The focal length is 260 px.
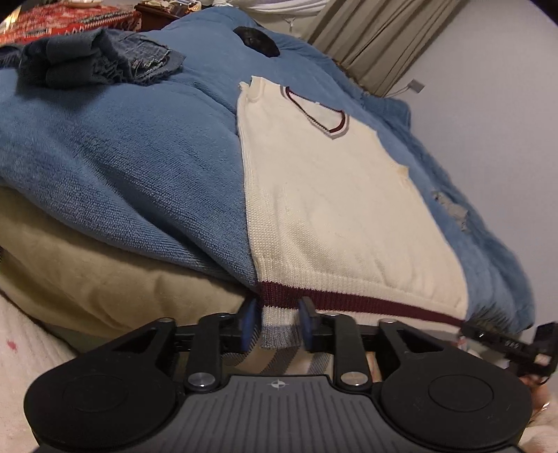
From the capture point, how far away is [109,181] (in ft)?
0.364

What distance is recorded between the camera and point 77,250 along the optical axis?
0.336 ft

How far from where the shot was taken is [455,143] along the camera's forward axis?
1.247 m

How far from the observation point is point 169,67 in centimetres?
26.4

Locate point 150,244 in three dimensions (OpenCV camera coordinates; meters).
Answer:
(-0.067, 0.001, 0.122)

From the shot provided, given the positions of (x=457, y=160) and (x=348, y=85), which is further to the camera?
(x=348, y=85)

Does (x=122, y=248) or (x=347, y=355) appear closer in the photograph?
(x=347, y=355)

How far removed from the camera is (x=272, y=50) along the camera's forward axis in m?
1.111

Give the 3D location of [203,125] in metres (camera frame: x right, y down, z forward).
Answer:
(-0.060, -0.090, 0.180)

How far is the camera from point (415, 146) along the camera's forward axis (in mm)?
1322

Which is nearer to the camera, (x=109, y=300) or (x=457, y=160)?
(x=109, y=300)

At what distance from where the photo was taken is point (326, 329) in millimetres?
101

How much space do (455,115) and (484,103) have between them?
0.236 meters

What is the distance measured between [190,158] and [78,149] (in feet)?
0.225

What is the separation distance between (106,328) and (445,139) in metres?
1.797

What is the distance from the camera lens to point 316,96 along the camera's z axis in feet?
2.173

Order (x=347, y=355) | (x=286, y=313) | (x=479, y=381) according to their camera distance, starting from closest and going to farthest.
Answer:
(x=479, y=381)
(x=347, y=355)
(x=286, y=313)

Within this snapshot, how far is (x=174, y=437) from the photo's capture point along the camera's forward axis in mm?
40

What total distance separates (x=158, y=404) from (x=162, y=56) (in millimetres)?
369

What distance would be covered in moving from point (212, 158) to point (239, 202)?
36 mm

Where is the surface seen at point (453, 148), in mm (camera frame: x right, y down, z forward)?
(1053, -573, 1258)

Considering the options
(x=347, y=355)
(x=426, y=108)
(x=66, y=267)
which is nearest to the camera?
(x=347, y=355)

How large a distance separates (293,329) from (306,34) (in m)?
2.068
